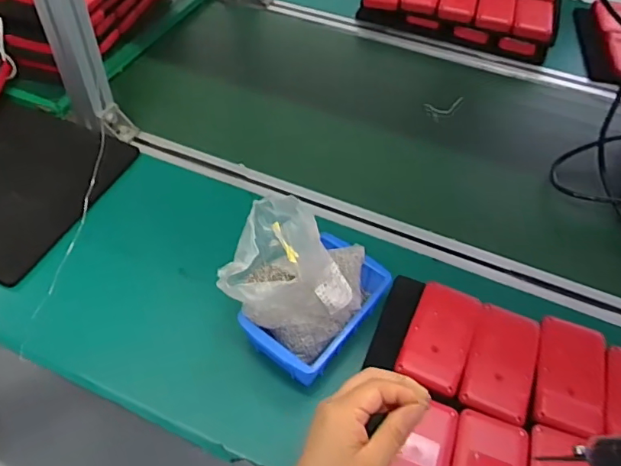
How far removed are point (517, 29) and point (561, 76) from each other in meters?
0.11

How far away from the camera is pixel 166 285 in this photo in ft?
2.07

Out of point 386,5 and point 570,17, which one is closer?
point 386,5

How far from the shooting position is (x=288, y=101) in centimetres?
107.7

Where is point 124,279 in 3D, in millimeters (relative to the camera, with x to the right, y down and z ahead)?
(-233, 59, 636)

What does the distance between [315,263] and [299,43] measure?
0.70 metres

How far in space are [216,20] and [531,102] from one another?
61.7 centimetres

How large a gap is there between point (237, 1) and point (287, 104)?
8.68 inches

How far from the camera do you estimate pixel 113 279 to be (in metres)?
0.64

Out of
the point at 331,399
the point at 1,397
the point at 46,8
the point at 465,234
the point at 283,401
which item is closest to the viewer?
the point at 331,399

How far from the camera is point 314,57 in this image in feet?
3.40

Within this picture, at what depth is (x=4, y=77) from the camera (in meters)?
0.75

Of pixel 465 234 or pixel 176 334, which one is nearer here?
pixel 176 334

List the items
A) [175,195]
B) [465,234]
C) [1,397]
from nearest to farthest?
[175,195] < [465,234] < [1,397]

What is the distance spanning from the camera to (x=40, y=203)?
0.65m

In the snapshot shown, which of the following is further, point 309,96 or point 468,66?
point 309,96

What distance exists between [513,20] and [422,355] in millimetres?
674

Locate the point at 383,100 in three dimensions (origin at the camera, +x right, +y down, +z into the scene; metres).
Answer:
(0.145, -0.263, 1.031)

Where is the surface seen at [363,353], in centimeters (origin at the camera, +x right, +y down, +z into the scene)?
(5.6, 12.8, 55.2)

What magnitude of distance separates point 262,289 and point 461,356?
0.721ft

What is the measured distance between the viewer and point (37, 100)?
2.470 ft

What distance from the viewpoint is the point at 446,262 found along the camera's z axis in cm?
63.4

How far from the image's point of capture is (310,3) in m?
1.09
